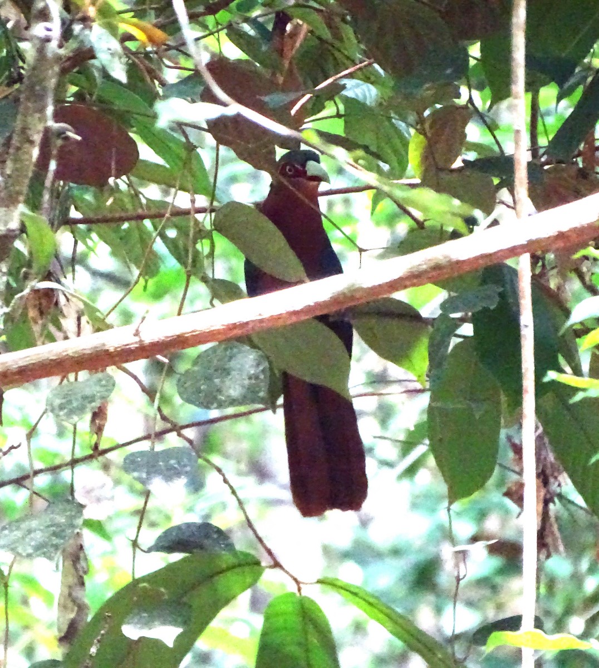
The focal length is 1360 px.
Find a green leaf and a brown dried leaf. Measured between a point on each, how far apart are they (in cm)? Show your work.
Green leaf: at (460, 411), depth: about 154.1 cm
Brown dried leaf: at (251, 97), depth: about 143.0 cm
Offset in the image plane: about 40.9 cm
Depth offset = 154.1 - 143.0 = 11.1 cm
Total distance = sqrt(offset in the image plane^2 + depth offset^2) = sqrt(40.9^2 + 11.1^2) = 42.4 cm
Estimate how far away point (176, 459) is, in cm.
131.3
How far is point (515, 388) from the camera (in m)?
1.416
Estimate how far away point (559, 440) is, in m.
1.492
